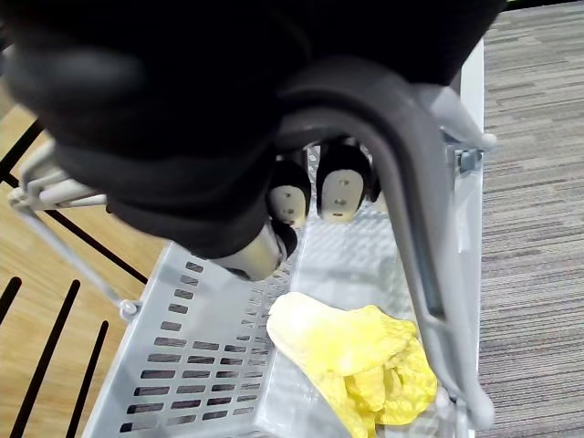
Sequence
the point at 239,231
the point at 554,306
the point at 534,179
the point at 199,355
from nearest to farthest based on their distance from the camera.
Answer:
the point at 239,231 < the point at 199,355 < the point at 554,306 < the point at 534,179

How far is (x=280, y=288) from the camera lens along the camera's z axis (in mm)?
352

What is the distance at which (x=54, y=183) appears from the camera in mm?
128

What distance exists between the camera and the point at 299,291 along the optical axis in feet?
1.192

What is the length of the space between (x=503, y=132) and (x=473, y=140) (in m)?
1.101

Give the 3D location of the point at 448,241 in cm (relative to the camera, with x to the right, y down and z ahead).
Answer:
(4.0, 0.3, 6.8)

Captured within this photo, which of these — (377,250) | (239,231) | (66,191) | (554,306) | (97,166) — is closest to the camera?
(97,166)

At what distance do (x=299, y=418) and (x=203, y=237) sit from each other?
31.4 centimetres

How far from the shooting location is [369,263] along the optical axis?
1.149 feet

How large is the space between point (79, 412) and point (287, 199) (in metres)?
0.598

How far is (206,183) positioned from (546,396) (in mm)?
751

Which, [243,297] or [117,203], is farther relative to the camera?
[243,297]

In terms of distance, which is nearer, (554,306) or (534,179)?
(554,306)

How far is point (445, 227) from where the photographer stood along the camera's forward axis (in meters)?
0.066

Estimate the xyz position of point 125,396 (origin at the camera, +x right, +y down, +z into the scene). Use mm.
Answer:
(-119, 125, 203)

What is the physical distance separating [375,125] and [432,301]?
0.051 metres

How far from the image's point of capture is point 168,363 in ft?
0.769

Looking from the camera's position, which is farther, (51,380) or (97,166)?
(51,380)

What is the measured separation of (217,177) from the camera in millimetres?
61

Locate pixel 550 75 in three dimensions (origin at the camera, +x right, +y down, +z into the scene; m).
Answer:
(1.039, -0.601, 1.047)

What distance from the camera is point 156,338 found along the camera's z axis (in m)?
0.226

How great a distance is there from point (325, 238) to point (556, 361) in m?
0.570

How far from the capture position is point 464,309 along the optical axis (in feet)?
0.253
